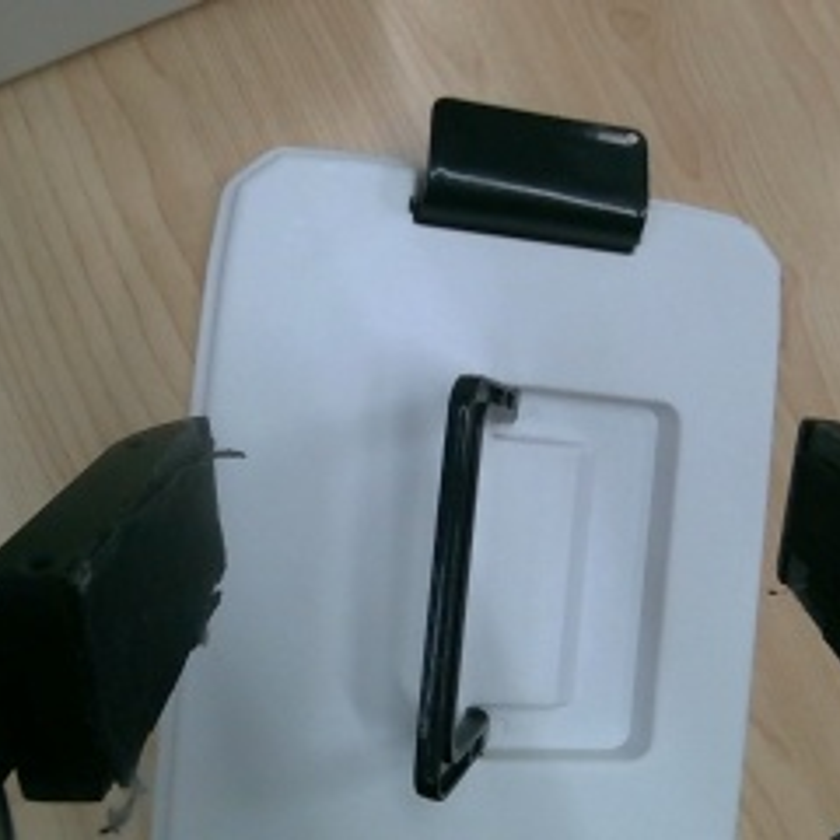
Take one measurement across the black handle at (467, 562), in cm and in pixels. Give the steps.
True size ≈ 10.3 cm
Edges: (446, 797), (484, 378)
Size in pixels = sqrt((484 - 446)^2 + (797 - 378)^2) = 421 px
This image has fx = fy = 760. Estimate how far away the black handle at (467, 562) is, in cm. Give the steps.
Depth = focal length * true size / size in pixels = 760 * 10.3 / 421 = 18.6 cm
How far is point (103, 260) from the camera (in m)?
0.231
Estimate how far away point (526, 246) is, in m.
0.224
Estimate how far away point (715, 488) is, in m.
0.234
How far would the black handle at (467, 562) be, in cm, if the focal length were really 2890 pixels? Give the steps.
Depth = focal length * true size / size in pixels = 2890 * 10.3 / 421 = 70.7 cm
